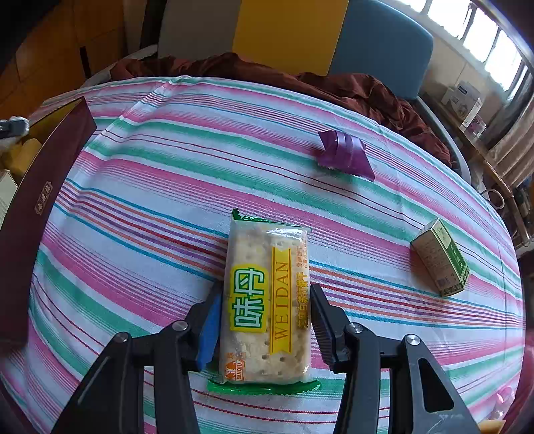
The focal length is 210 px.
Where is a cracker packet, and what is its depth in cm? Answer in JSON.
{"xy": [266, 327], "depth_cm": 9.5}
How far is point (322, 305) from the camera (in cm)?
9.4
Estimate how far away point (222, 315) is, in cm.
9.8
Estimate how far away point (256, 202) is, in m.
0.15
